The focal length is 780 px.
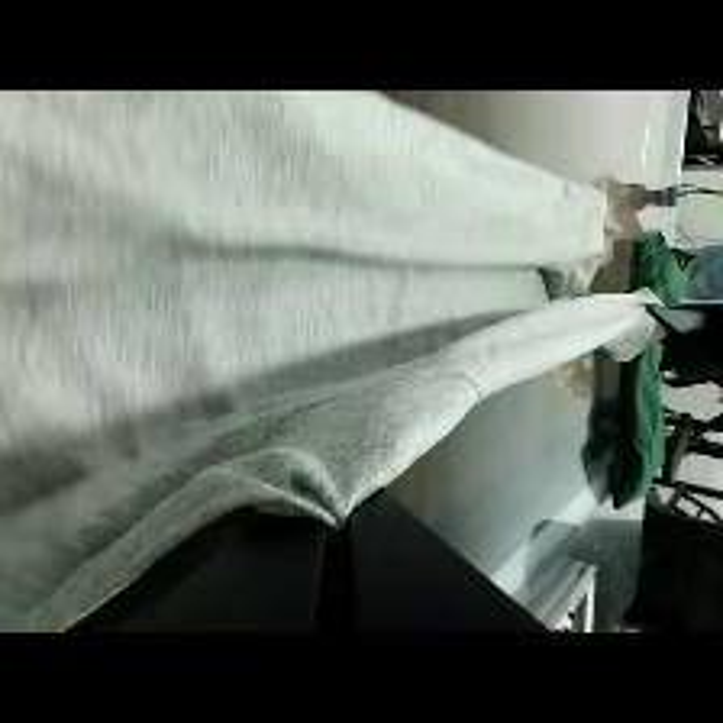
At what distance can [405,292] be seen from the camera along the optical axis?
1.389 feet

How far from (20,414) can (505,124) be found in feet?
1.321

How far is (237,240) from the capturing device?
0.305 metres

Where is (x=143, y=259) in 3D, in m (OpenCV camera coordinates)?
(-0.067, -0.039, 0.267)

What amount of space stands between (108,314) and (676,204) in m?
0.963

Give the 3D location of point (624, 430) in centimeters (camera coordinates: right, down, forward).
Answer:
(34.7, 6.9, 93.7)

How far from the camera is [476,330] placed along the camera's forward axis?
50.9 cm

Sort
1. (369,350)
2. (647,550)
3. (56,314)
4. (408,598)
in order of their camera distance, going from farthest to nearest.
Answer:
(647,550) > (369,350) > (56,314) > (408,598)

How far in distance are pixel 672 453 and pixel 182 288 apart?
6.295ft

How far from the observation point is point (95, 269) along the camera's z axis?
0.250 meters

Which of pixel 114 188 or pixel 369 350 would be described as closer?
pixel 114 188

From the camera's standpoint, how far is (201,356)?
29.8cm

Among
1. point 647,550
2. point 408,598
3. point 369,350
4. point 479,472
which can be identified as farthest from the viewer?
point 647,550

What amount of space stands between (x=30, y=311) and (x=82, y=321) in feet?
0.064

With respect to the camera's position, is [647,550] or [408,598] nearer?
[408,598]

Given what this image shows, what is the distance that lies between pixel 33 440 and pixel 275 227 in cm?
13.6

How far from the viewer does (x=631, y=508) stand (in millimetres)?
1070

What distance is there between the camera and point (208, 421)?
30.6 cm

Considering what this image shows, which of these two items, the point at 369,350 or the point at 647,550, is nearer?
the point at 369,350

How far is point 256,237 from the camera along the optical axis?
12.37 inches

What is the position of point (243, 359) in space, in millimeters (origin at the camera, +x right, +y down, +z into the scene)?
(-38, -6, 320)

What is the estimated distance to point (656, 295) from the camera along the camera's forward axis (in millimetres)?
895

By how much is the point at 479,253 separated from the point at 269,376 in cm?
21.8
